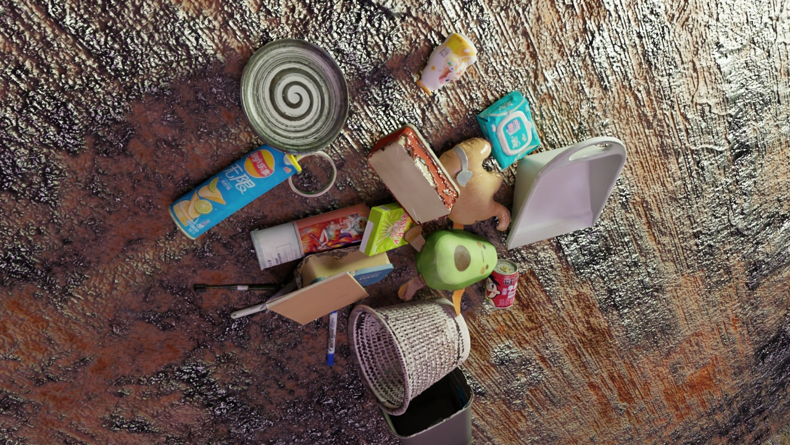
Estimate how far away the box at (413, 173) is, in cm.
99.1
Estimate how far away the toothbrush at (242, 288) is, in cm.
105.5
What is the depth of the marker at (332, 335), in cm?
119.1
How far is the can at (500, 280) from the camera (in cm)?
125.8
